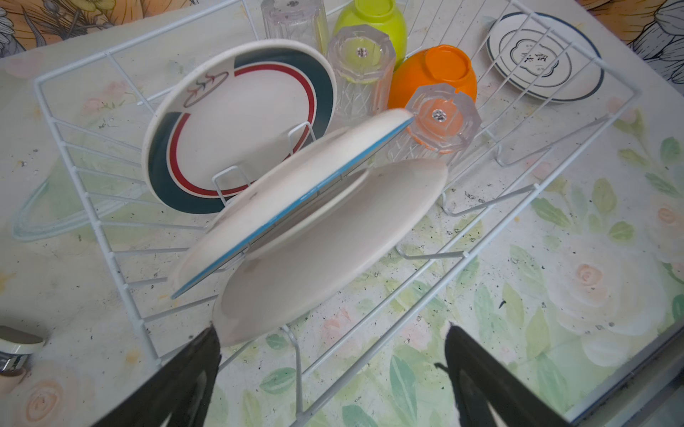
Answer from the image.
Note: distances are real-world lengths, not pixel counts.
From the point at x=615, y=233 to the point at x=576, y=284 it is 9.1cm.
The 3D distance between the point at x=243, y=65 and the point at x=519, y=77 comes to 43.3cm.
Seen from the camera, of the point at x=243, y=65 and the point at x=396, y=341 the further one is the point at x=396, y=341.
